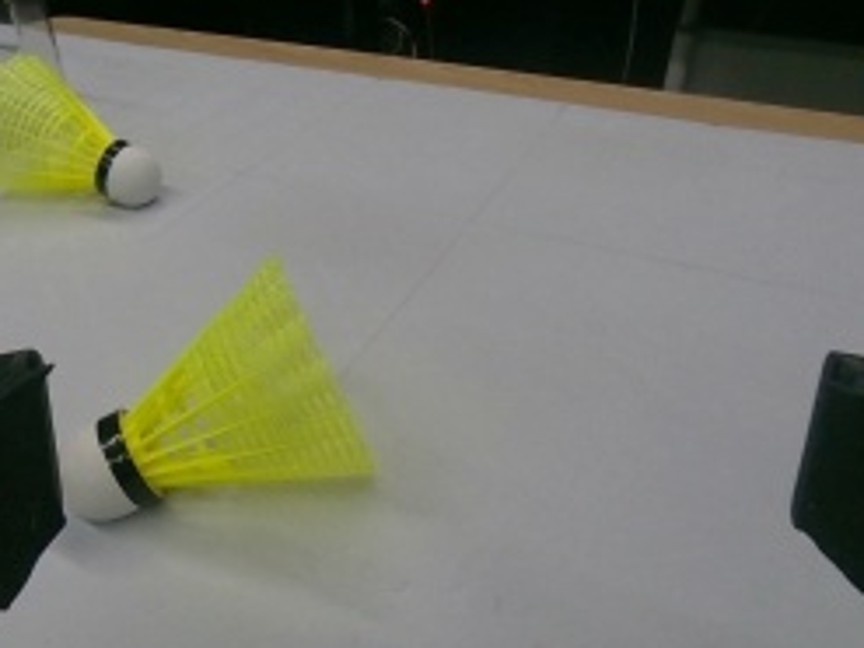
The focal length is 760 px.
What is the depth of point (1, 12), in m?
0.37
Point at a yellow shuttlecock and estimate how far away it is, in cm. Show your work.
Pixel: (40, 148)
Edge pixels: (21, 190), (92, 113)
Size in the image = sqrt((92 - 21)^2 + (190 - 113)^2) = 105 px
True size ≈ 4.8 cm
Distance from the camera = focal length * true size / size in the image = 760 * 4.8 / 105 = 34.7 cm
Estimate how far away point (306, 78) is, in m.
0.47
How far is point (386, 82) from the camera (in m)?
0.47
